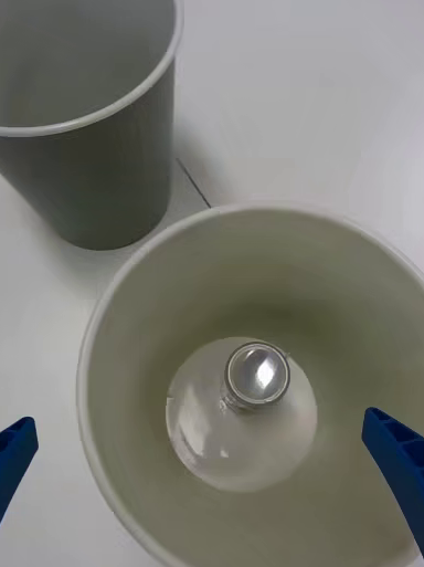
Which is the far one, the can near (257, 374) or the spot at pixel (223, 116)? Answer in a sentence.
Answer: Checking the can near (257, 374) against the spot at pixel (223, 116), the farther from the camera turns out to be the spot at pixel (223, 116).
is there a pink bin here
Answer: nope
